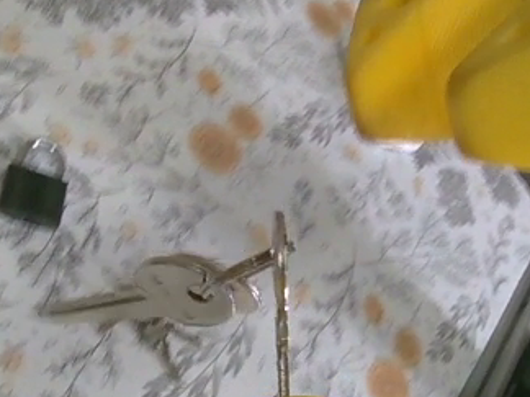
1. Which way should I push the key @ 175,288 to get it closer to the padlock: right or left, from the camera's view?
Left
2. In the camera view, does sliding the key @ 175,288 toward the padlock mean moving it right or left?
Left
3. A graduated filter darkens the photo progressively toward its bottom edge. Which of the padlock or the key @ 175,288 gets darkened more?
The key
